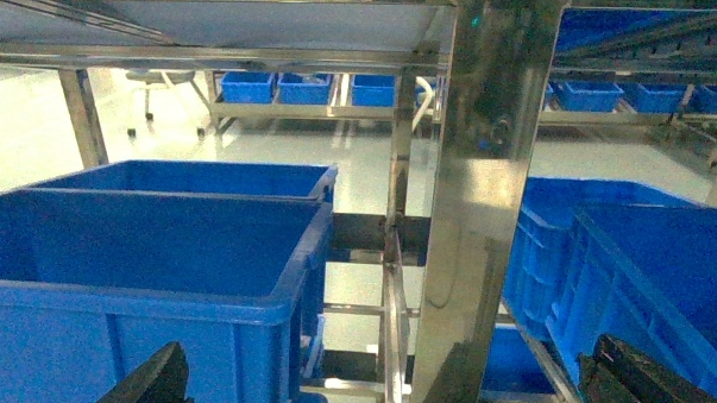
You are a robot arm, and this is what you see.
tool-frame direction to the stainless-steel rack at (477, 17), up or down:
up
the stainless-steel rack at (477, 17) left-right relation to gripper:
right
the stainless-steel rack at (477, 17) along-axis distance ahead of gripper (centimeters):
11.6
